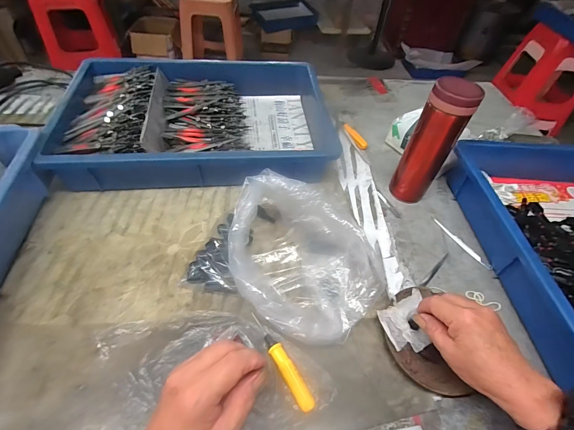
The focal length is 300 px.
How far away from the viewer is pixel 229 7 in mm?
1590

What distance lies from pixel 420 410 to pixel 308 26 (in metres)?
2.577

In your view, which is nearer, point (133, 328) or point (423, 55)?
point (133, 328)

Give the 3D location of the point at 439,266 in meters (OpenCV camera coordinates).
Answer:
(0.216, 0.073, 0.424)

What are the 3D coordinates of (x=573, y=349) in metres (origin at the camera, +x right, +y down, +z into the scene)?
(0.284, 0.133, 0.297)

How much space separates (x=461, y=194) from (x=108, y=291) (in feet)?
1.730

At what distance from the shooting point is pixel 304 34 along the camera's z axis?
231.5 cm

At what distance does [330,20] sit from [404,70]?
64.7cm

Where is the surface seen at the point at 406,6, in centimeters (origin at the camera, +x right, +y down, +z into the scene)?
(85.5, -149.1, 214.0)

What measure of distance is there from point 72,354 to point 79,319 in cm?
3.7

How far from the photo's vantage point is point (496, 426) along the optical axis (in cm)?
30.2

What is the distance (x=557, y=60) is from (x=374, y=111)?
1541 millimetres

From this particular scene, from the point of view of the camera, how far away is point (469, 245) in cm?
45.1

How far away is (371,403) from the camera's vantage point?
304mm

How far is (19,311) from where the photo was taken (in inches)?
13.30

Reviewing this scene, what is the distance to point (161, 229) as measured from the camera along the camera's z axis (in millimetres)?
425

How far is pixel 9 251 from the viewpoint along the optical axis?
0.363 m

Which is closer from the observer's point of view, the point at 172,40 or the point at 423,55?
the point at 172,40

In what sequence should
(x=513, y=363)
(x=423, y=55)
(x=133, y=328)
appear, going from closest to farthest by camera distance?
(x=513, y=363), (x=133, y=328), (x=423, y=55)

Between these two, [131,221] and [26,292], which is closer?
[26,292]

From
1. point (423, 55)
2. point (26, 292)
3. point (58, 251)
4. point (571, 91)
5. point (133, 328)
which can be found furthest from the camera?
point (423, 55)

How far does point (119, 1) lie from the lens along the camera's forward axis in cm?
180.4

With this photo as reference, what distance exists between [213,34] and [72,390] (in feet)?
7.057
